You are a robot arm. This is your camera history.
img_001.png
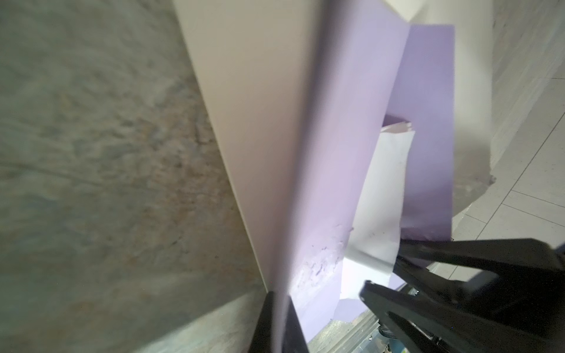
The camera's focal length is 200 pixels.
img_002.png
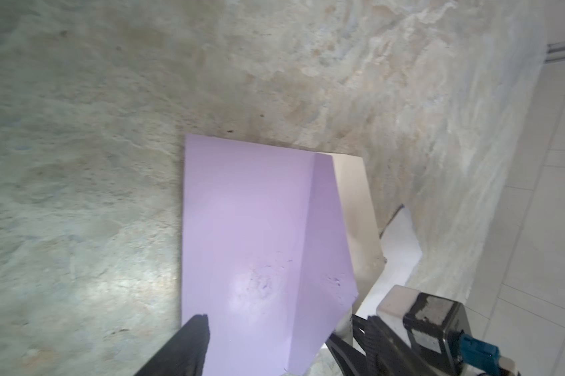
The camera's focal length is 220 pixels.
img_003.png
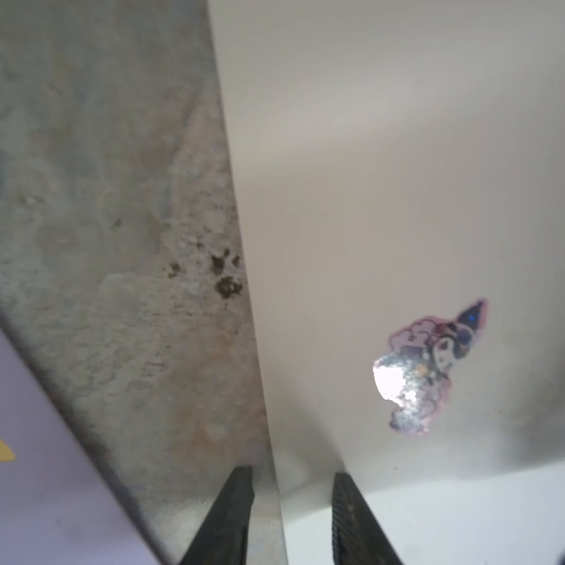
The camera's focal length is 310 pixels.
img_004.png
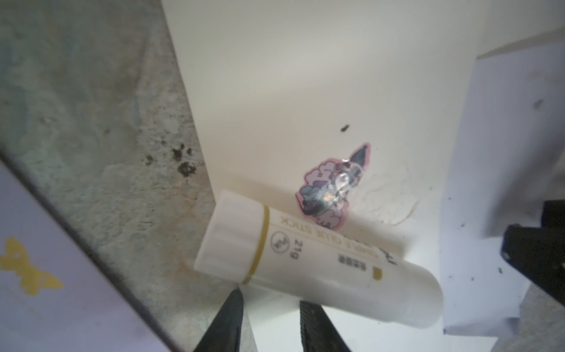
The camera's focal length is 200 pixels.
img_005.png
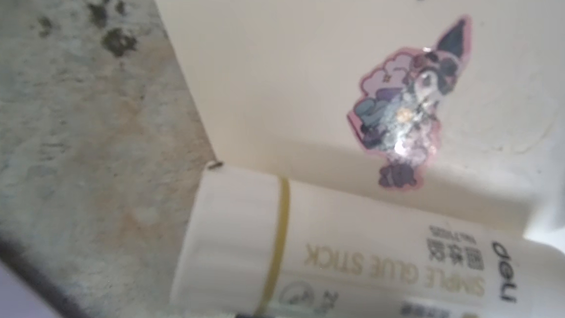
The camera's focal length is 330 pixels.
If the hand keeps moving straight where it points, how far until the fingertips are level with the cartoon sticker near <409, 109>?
0.4 in more.
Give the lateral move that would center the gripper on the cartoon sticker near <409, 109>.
Should be 0.8 in to the right.
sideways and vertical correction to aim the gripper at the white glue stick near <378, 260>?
Move 0.4 in to the right and 1.4 in up to align with the white glue stick near <378, 260>.
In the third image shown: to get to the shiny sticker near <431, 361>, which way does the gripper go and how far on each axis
1.6 in to the right, 1.3 in up and 0.4 in forward to get there.
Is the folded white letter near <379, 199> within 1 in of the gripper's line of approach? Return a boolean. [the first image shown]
false
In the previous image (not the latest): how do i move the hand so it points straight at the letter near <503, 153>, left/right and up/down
Approximately 3.8 in to the right and 2.5 in up.
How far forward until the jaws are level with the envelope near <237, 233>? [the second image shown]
Approximately 3.4 in.
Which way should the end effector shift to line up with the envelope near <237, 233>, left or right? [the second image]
I'm going with left.
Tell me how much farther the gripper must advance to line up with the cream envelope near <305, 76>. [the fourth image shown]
Around 0.6 in forward.
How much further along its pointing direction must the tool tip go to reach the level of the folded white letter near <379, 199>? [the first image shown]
About 1.2 in, forward only.
